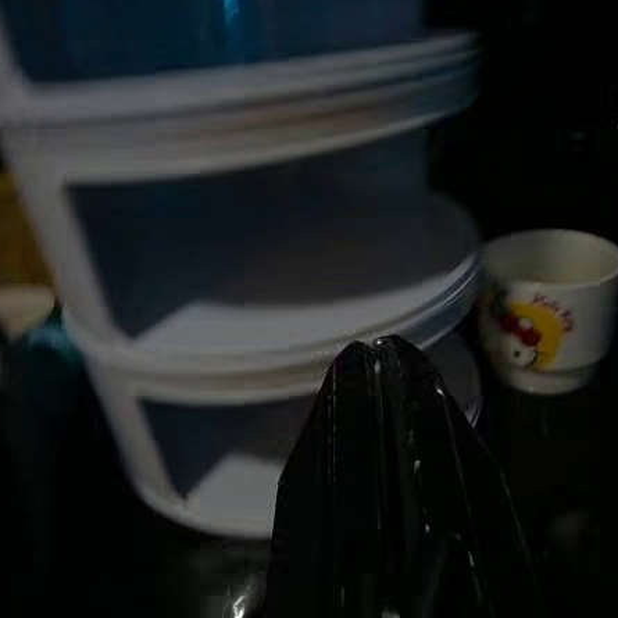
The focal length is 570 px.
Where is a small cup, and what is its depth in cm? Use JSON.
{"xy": [557, 340], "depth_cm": 36.3}
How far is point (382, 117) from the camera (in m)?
0.216
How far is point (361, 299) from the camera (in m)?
0.284
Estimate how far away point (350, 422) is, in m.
0.080
